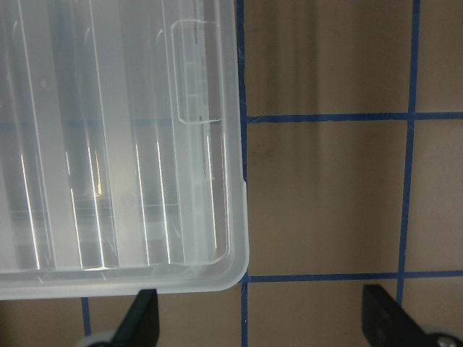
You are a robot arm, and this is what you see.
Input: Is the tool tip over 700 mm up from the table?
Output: no
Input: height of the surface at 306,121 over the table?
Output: 0 mm
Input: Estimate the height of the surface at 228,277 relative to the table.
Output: 158 mm
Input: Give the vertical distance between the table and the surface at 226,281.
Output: 159 mm
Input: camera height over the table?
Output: 472 mm
